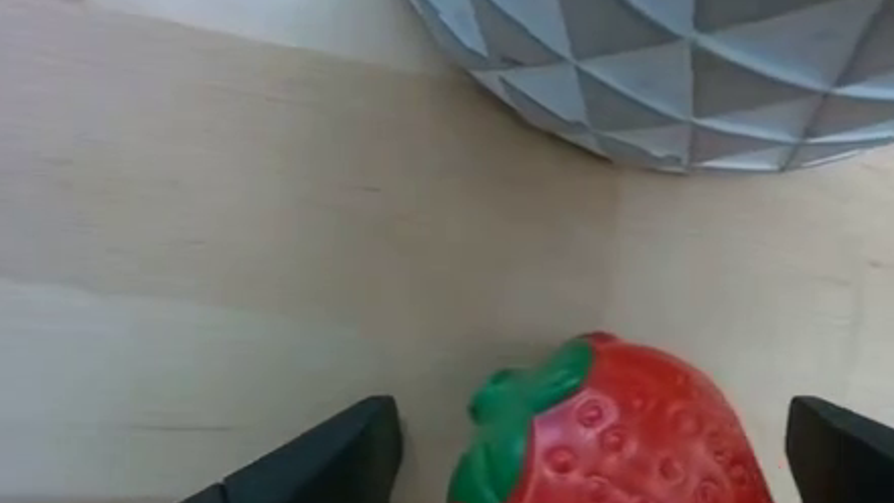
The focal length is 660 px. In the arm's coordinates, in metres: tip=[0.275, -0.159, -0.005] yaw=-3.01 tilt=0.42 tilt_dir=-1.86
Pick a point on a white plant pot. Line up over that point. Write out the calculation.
White plant pot: pixel (793, 41)
Spot straight below the gripper: (611, 424)
Error right in the image ≈ 0.003 m
Error up in the image ≈ 0.042 m
Image right, in the arm's axes = (cos(yaw), sin(yaw)) = (cos(-3.01), sin(-3.01)) = (-0.991, -0.131)
Image up, in the arm's axes = (-sin(yaw), cos(yaw)) = (0.131, -0.991)
Move = error right × image right + error up × image up = 0.003 × (-0.991, -0.131) + 0.042 × (0.131, -0.991) = (0.003, -0.042) m
New position = tip + move = (0.275, -0.159) + (0.003, -0.042) = (0.278, -0.201) m
Distance to move = √(0.003² + (-0.042)²) = 0.042 m
Lined up to begin with (within 0.02 m)? 0.042 ≥ 0.02, so no
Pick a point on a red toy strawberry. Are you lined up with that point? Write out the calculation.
Red toy strawberry: pixel (625, 487)
Spot straight below the gripper: (611, 424)
Error right in the image ≈ -0.006 m, after correcting for the viewing angle (in raw pixels, the point is right of the landing spot)
Error up in the image ≈ -0.003 m
Image right, in the arm's axes = (cos(yaw), sin(yaw)) = (cos(-3.01), sin(-3.01)) = (-0.991, -0.131)
Image up, in the arm's axes = (-sin(yaw), cos(yaw)) = (0.131, -0.991)
Move = error right × image right + error up × image up = -0.006 × (-0.991, -0.131) + (-0.003) × (0.131, -0.991) = (0.006, 0.004) m
New position = tip + move = (0.275, -0.159) + (0.006, 0.004) = (0.281, -0.155) m
Distance to move = √(0.006² + 0.004²) = 0.007 m
Lined up (within 0.02 m)? 0.007 < 0.02, so yes
